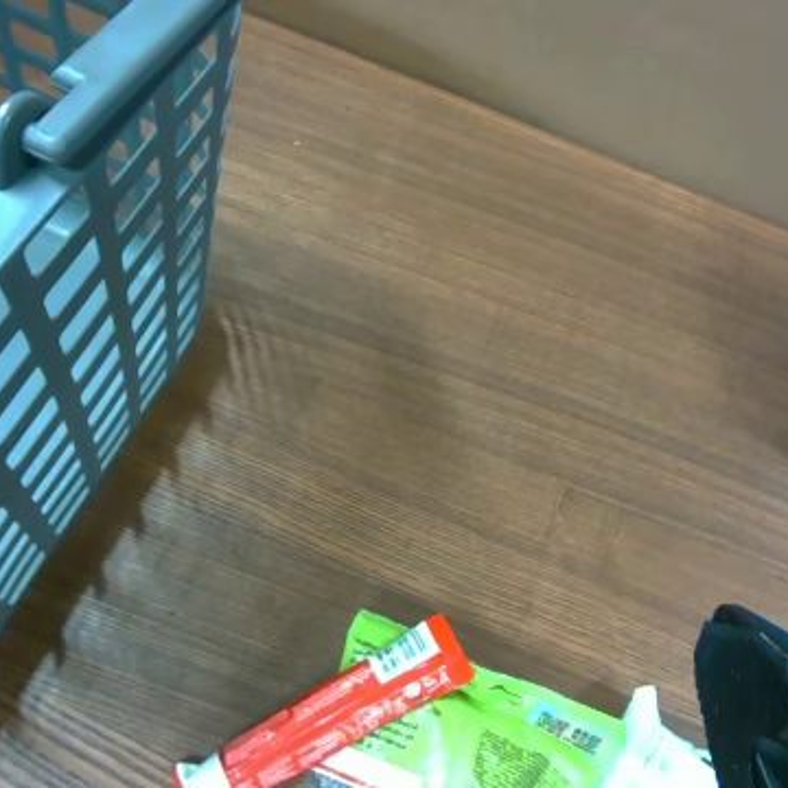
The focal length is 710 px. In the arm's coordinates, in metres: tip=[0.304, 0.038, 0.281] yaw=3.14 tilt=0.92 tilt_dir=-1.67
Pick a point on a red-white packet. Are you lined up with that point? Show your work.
Red-white packet: pixel (416, 670)
Going straight down, the gripper lands at: (270, 718)
Offset right in the image ≈ 0.067 m
Offset up in the image ≈ 0.021 m
Image right, in the arm's axes = (cos(yaw), sin(yaw)) = (cos(3.14), sin(3.14)) = (-1.000, 0.002)
Image up, in the arm's axes = (-sin(yaw), cos(yaw)) = (-0.002, -1.000)
Move = offset right * image right + offset up * image up = 0.067 * (-1.000, 0.002) + 0.021 * (-0.002, -1.000) = (-0.067, -0.021) m
New position = tip + move = (0.304, 0.038) + (-0.067, -0.021) = (0.237, 0.017) m
Length of the move = sqrt((-0.067)^2 + (-0.021)^2) = 0.070 m
Lined up (within 0.02 m)? 0.070 >= 0.02, so no
